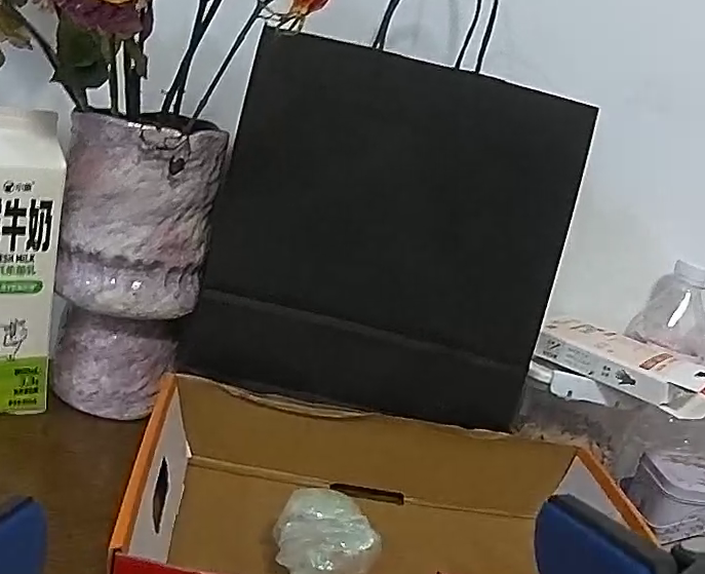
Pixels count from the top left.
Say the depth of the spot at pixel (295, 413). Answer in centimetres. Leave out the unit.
56.3
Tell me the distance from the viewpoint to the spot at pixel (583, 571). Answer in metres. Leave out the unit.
0.122
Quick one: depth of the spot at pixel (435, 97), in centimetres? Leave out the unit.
54.4
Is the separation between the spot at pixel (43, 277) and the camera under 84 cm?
yes
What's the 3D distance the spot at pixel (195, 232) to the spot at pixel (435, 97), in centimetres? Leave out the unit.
20.8
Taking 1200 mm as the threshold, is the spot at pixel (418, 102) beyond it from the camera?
no
